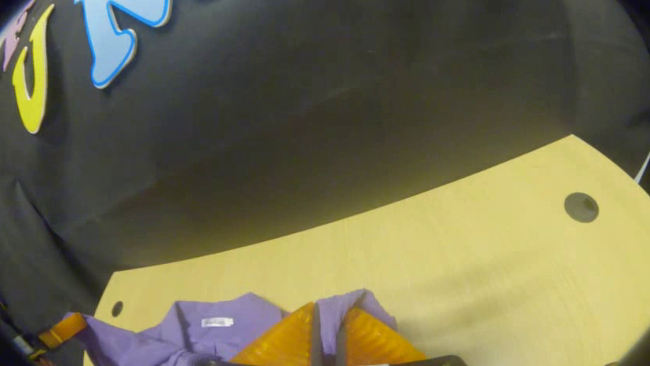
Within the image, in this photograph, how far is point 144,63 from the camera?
20.6cm

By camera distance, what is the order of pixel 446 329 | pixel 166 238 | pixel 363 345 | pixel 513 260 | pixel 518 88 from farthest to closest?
pixel 166 238 > pixel 518 88 > pixel 513 260 > pixel 446 329 > pixel 363 345

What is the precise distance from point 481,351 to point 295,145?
0.987ft

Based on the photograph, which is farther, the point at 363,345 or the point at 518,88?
the point at 518,88

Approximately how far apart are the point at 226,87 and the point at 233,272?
0.29 metres

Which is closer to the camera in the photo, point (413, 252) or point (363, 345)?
point (363, 345)

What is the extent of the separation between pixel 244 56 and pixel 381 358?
0.27 metres

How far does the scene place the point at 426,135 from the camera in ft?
0.88

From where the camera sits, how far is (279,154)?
11.10 inches

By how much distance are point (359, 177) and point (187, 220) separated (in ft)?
0.91

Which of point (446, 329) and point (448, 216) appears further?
point (448, 216)

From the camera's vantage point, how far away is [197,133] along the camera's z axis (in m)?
0.26

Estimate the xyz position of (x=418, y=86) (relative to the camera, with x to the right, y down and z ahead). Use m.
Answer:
(0.097, -0.114, 0.231)

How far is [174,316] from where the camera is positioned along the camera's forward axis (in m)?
0.27

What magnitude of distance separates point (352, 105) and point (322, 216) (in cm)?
17.6

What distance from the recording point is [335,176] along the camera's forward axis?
302 millimetres

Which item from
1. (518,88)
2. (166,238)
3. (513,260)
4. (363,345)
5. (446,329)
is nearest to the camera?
(363,345)

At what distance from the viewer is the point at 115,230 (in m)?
0.39

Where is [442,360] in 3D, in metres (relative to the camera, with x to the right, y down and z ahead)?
(0.041, 0.069, 0.059)

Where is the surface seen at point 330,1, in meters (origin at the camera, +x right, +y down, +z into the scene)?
(0.005, -0.189, 0.174)

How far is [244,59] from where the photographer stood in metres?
0.21

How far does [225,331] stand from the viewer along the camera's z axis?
256 millimetres

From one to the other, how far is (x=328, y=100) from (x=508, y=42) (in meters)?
0.24
